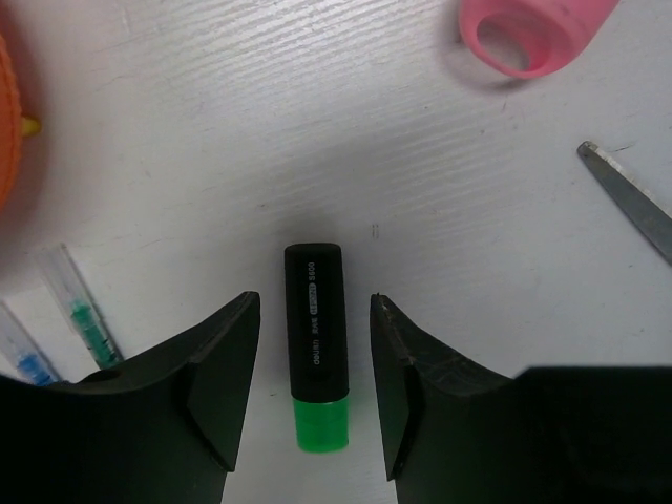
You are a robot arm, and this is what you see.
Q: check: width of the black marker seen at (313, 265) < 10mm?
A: no
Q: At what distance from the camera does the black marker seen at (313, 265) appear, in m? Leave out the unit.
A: 0.17
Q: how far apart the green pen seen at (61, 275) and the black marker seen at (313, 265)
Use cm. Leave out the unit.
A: 11
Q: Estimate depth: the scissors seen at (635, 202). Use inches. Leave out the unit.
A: 7
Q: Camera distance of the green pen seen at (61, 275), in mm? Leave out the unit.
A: 180
